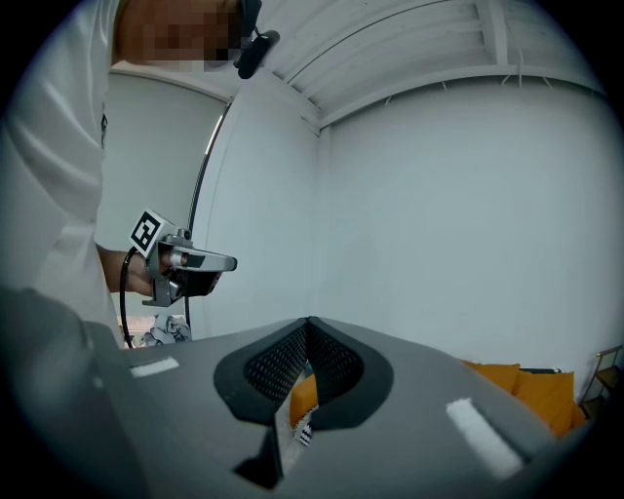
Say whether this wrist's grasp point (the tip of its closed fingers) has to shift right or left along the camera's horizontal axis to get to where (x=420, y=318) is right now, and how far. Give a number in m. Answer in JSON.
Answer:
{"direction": "right", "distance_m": 0.722}

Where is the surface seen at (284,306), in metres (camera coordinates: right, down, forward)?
(-0.261, 0.532, 1.285)

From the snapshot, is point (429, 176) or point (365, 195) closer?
point (429, 176)

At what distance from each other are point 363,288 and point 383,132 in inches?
57.33

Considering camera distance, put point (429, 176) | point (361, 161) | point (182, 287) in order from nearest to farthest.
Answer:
point (182, 287)
point (429, 176)
point (361, 161)

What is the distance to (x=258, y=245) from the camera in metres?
1.130

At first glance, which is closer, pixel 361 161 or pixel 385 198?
pixel 385 198

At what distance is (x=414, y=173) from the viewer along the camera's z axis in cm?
91.9

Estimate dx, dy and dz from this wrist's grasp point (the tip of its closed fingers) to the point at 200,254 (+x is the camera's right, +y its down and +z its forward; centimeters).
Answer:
(-16.9, -4.3, 9.2)

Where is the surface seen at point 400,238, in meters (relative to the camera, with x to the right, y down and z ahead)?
(0.633, -0.074, 0.973)

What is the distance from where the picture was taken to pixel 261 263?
1.148m

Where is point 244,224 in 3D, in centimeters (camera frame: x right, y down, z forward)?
(-51.7, -18.1, 104.6)

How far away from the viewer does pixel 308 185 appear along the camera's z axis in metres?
1.463

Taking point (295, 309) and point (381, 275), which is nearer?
point (381, 275)

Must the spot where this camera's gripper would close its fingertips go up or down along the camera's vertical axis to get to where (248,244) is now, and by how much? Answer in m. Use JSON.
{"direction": "up", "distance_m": 0.086}

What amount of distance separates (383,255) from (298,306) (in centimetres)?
91.6

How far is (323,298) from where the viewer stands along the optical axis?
1.361 metres

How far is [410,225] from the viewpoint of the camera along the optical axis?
92.8 centimetres

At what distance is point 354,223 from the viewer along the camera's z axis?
1.241 meters

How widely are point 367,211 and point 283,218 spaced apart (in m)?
0.723

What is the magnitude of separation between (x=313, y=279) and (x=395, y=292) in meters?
0.784

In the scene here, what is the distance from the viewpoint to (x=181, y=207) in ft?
2.993

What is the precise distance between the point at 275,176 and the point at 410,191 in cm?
111.3

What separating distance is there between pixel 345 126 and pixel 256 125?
101.9 cm

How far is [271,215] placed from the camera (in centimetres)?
119.9

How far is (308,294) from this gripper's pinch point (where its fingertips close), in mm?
1438

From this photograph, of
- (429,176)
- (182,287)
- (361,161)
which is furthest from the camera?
(361,161)
